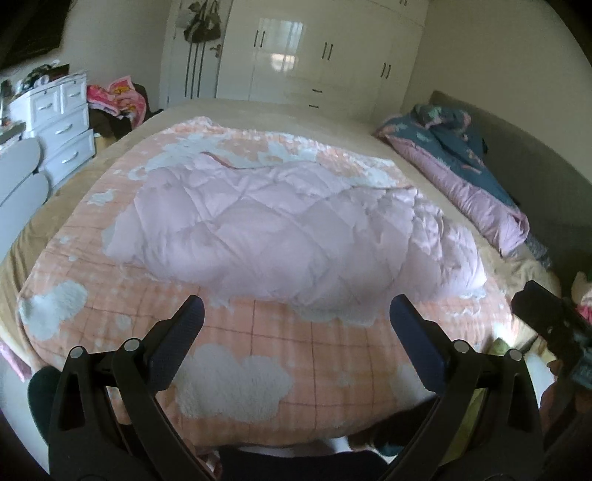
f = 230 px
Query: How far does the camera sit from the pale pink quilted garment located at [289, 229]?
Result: 9.9 inches
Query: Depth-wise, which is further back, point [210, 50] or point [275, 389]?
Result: point [210, 50]
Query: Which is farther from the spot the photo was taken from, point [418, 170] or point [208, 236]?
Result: point [418, 170]
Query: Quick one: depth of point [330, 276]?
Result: 9.8 inches
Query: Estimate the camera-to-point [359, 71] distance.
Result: 87.0 inches
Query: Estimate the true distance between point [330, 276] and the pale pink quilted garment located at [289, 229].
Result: 2.7 inches
